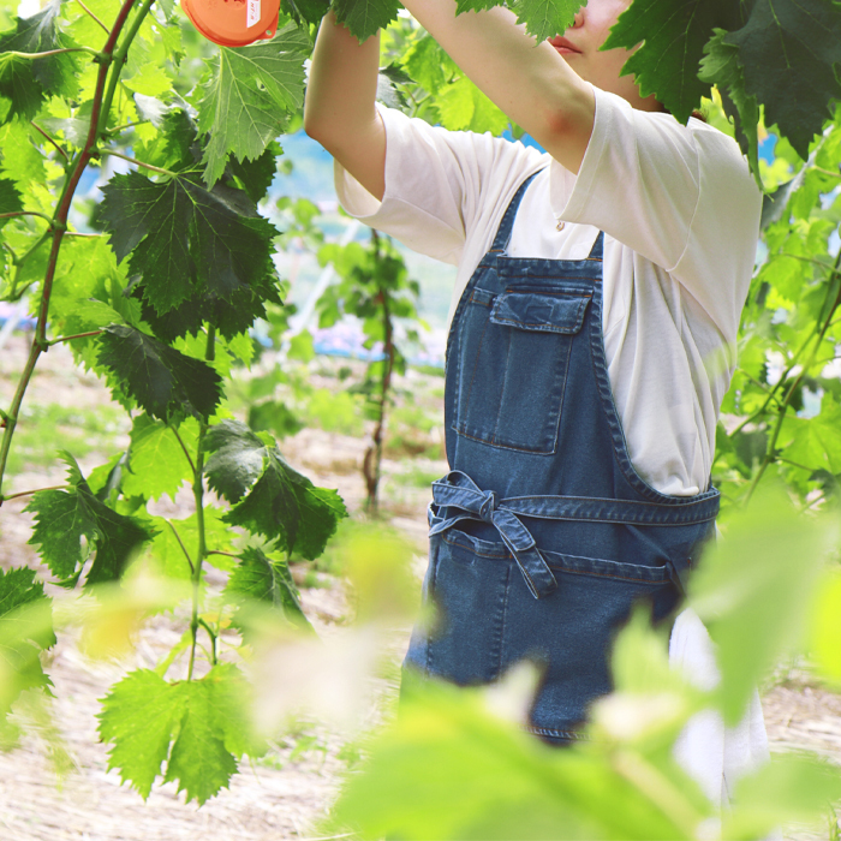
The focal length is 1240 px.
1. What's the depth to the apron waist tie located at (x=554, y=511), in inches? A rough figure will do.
roughly 60 inches
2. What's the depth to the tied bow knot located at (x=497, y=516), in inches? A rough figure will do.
roughly 61 inches
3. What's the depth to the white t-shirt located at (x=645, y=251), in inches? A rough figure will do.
roughly 57 inches
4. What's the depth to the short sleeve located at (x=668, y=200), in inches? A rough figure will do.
roughly 55 inches
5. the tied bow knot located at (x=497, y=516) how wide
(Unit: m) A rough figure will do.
roughly 0.10 meters
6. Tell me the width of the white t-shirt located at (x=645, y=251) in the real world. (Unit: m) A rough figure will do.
roughly 0.52 meters
